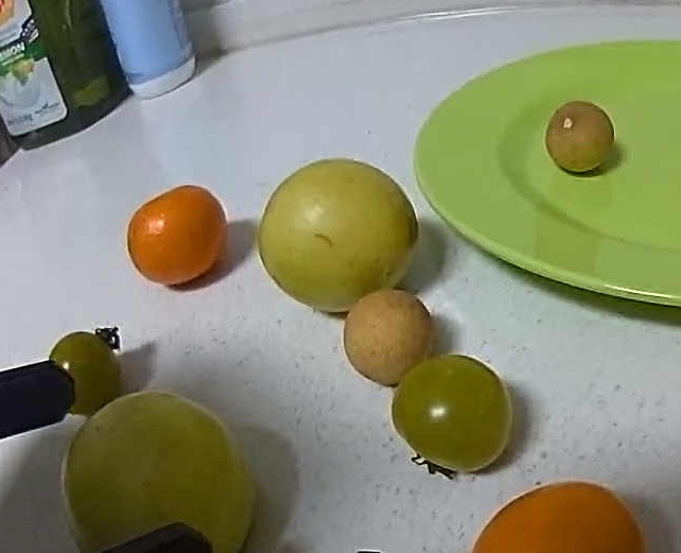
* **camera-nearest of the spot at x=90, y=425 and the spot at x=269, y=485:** spot at x=90, y=425
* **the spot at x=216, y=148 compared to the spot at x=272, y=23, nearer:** spot at x=216, y=148
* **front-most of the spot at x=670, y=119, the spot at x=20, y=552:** spot at x=20, y=552
